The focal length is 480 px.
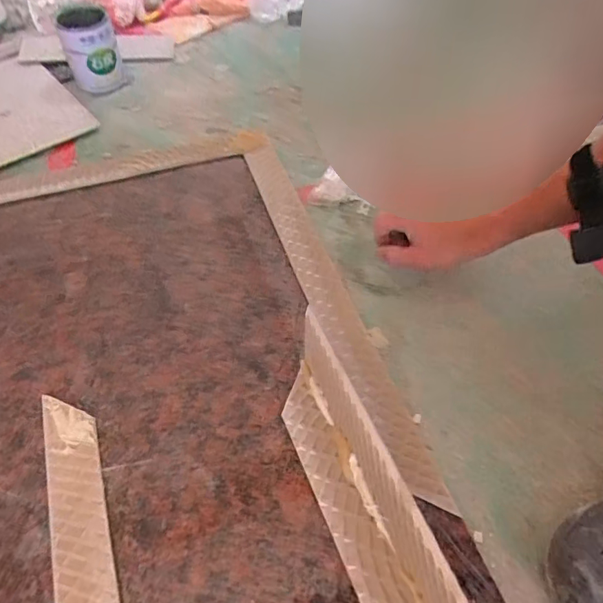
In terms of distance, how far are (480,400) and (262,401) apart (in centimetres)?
23.3

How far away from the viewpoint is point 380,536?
1.344 feet

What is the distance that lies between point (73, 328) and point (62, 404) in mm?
100

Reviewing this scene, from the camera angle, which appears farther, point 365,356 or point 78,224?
point 78,224

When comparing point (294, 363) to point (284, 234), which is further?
point (284, 234)

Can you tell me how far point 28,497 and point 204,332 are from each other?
0.747 feet

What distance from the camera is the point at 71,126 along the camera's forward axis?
815 mm

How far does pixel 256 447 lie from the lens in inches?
18.28

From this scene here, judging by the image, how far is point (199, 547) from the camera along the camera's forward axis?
1.353ft

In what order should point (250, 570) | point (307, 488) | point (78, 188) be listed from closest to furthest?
point (250, 570) < point (307, 488) < point (78, 188)

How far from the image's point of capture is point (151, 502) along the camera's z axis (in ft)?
1.422

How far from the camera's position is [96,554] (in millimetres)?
404

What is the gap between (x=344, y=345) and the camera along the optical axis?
526 mm

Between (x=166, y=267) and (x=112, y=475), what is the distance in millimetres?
260

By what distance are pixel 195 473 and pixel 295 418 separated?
0.108 meters

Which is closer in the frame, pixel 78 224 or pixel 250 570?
pixel 250 570

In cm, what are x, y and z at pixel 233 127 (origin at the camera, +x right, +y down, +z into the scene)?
(-11.6, -29.4, 80.4)

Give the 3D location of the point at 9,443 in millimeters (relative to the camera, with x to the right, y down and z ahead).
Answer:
(-285, 139, 466)

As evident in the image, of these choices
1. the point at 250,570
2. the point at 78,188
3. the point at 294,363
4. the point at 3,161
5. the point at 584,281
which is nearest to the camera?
the point at 250,570

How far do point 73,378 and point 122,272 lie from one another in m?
0.150

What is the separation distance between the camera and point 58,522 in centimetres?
41.9

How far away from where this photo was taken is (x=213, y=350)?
1.743 feet

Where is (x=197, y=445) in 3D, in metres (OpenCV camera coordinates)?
(-0.102, 0.141, 0.466)
